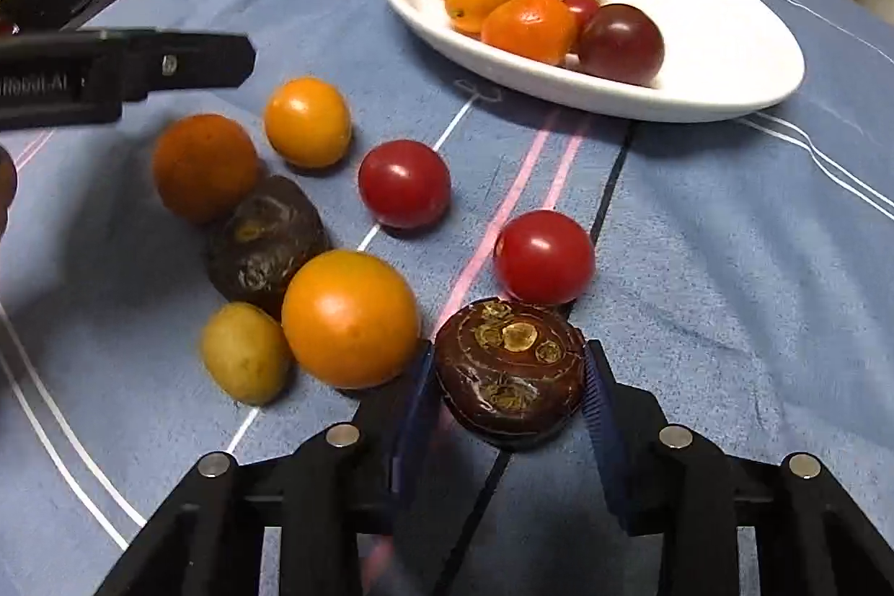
Q: If one person said the red cherry tomato at (542, 255) is left of the orange fruit at (350, 317) and another said the orange fruit at (350, 317) is left of the red cherry tomato at (542, 255), which claim would be wrong, the second claim or the first claim?
(a) the first claim (b) the second claim
A: a
Q: To swap the red cherry tomato at (542, 255) and the orange fruit at (350, 317), which way should someone at the camera slide the red cherry tomato at (542, 255), right or left?
(a) right (b) left
A: b
